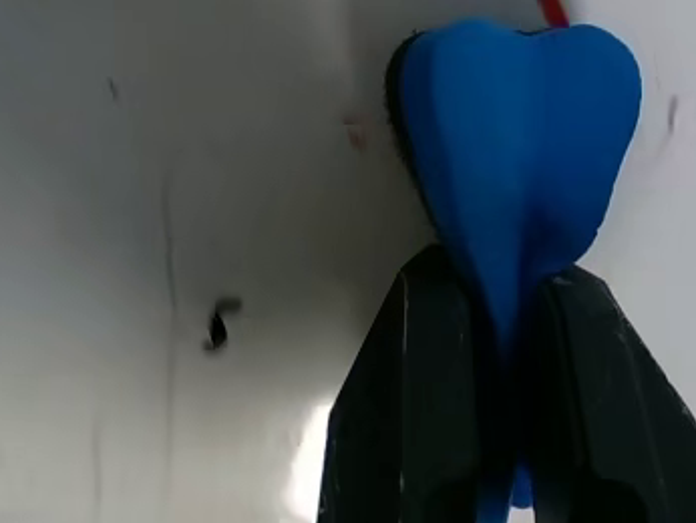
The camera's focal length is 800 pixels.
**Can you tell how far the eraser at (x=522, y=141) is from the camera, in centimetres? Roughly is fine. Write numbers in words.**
Eleven centimetres

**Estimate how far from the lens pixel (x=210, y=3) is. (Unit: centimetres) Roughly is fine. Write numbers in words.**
Eleven centimetres

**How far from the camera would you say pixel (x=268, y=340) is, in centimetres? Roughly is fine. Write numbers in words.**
Thirteen centimetres

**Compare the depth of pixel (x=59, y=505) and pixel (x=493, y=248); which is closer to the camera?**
Pixel (x=493, y=248)

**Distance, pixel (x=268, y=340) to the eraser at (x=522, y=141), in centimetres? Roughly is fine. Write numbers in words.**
Five centimetres

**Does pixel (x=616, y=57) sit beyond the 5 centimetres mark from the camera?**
Yes

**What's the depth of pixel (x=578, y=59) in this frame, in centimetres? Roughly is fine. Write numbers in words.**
Eleven centimetres

